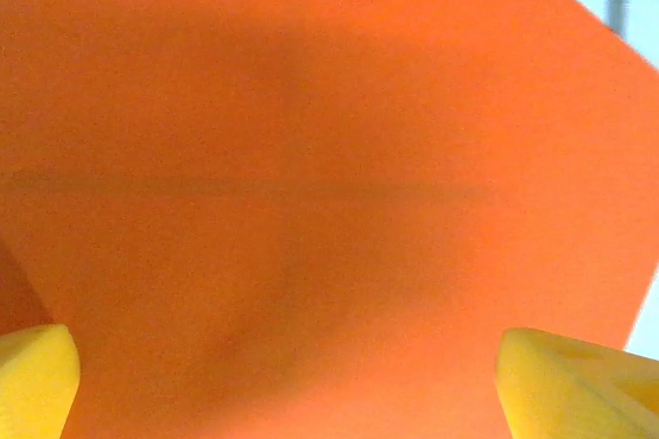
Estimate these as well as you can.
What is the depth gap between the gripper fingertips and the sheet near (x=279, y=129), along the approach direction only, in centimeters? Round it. 3 centimeters
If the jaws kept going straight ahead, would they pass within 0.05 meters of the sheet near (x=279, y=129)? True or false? true
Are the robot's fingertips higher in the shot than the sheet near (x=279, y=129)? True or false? false
